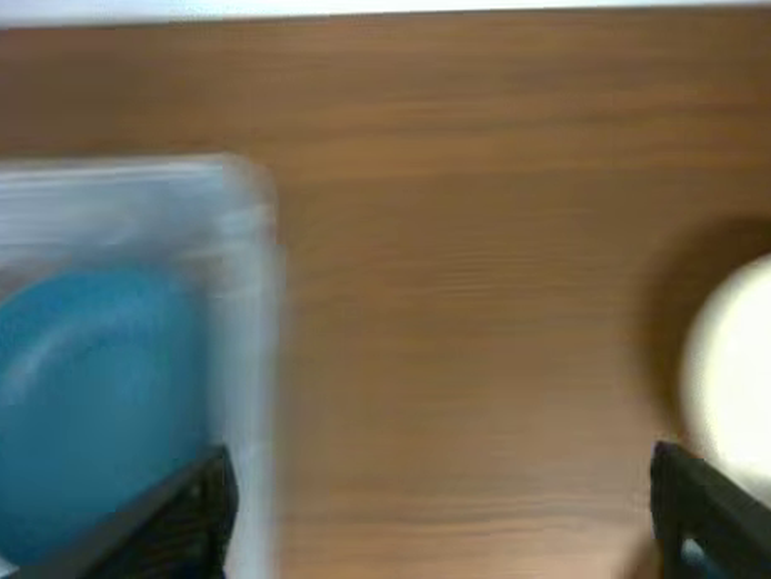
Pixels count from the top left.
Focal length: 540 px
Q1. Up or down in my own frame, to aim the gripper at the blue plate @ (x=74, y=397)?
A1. down

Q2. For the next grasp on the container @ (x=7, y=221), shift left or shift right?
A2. left

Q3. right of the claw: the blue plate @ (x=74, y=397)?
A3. no

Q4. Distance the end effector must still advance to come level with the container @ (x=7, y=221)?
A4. 28.5 cm

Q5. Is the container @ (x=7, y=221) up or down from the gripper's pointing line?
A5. down

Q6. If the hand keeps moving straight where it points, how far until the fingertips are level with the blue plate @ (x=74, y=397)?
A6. 24.0 cm

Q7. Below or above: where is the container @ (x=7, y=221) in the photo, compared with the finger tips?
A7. above

